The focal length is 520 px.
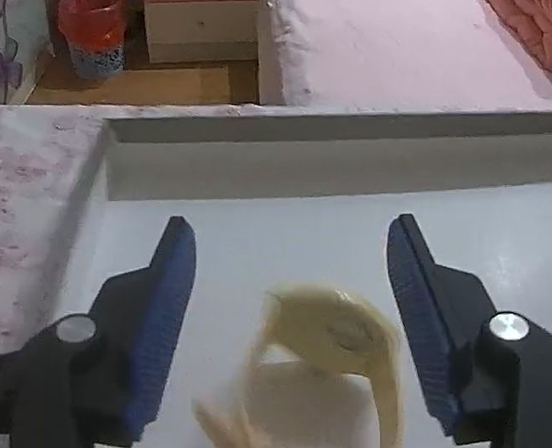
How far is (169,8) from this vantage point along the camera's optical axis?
1.721 m

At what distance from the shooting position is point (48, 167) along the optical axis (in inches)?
10.82

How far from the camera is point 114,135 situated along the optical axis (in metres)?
0.253

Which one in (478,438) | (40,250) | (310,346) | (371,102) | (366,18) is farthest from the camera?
(366,18)

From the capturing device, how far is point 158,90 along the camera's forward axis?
174.4 centimetres

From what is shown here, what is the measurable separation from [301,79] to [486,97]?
14.51 inches

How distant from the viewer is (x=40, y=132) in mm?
299

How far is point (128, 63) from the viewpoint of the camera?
6.135ft

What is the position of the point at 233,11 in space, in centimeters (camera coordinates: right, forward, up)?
(-15.5, 172.8, 74.6)

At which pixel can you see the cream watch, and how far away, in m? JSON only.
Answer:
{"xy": [337, 364], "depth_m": 0.176}

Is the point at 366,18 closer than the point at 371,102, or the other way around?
the point at 371,102

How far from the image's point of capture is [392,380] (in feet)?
0.511

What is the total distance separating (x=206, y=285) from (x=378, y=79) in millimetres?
843

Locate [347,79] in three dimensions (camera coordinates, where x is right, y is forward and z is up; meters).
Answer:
(0.140, 0.977, 0.280)

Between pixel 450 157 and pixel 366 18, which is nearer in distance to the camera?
pixel 450 157

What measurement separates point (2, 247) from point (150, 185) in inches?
3.24

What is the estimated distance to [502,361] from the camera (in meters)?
0.073

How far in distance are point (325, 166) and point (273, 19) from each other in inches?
45.55
